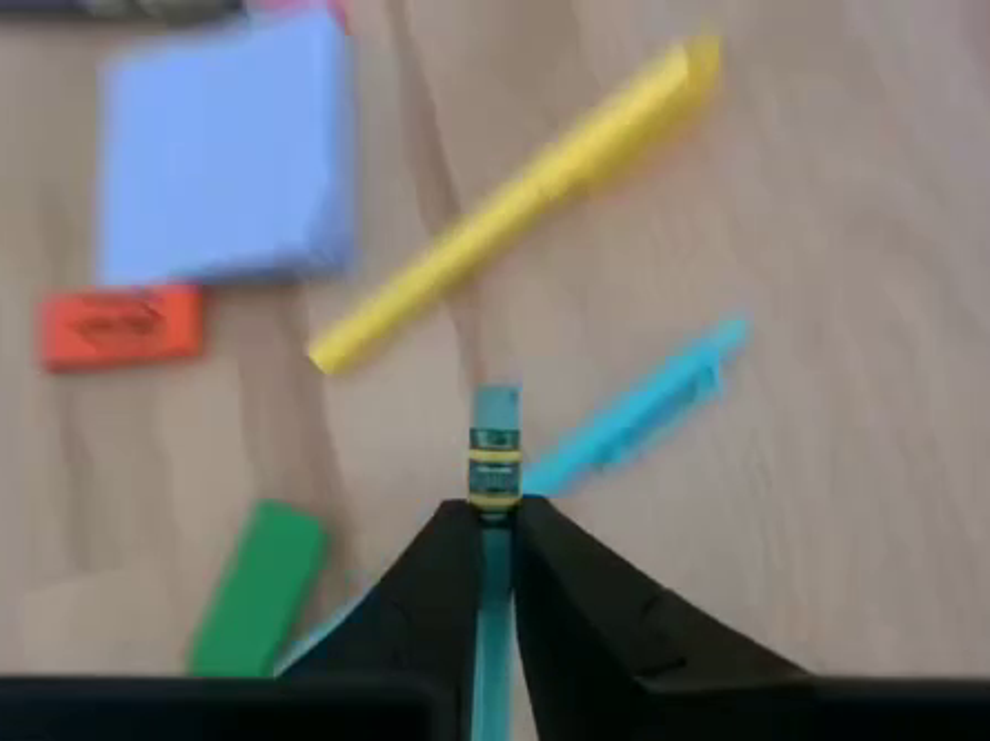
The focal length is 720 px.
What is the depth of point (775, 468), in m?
0.171
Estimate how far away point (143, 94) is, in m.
0.213
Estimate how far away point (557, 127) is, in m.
0.196
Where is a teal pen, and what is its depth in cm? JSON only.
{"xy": [621, 432], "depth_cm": 17.4}
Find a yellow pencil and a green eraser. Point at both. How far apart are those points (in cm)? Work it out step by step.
Yellow pencil: at (670, 87), depth ≈ 18.6 cm
Green eraser: at (274, 564), depth ≈ 17.8 cm
Gap in the image plane ≈ 15.8 cm
Depth gap = 18.6 - 17.8 = 0.8 cm
Straight-line distance = √(gap in the image plane² + depth gap²) = √(15.8² + 0.8²) = 15.8 cm
